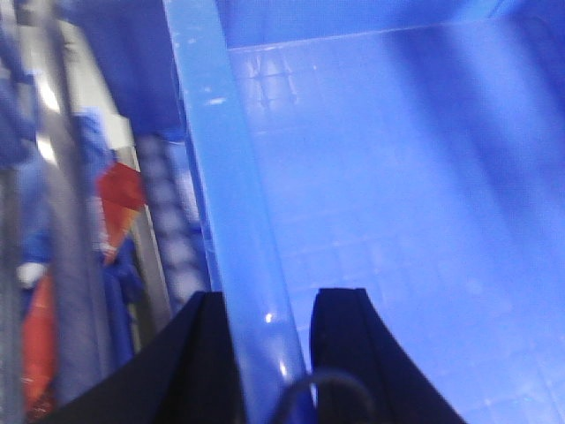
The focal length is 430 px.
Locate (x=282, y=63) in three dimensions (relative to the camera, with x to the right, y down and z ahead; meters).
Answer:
(0.008, -0.095, 0.319)

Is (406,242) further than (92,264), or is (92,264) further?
(92,264)

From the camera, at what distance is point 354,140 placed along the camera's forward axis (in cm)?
30.0

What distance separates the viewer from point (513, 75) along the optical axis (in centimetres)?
33.8

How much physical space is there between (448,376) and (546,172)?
0.16 m

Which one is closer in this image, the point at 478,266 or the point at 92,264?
the point at 478,266

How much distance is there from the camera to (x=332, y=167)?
0.958 ft

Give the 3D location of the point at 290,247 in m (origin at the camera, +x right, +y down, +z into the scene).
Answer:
(0.011, 0.034, 0.271)

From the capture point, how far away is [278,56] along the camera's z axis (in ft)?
1.05

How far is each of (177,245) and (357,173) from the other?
247 millimetres

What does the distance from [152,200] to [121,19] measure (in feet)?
0.62

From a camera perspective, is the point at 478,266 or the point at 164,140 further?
the point at 164,140

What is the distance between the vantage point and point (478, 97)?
327mm

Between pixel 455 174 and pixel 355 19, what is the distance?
132 millimetres

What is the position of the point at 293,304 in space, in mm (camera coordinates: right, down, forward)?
(13, 66, 259)

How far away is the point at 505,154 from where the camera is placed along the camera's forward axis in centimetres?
31.2

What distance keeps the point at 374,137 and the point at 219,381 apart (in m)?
0.24

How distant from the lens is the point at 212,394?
0.263ft

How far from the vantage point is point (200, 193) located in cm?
14.7

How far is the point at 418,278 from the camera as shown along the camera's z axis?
0.27 m

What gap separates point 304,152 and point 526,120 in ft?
0.56
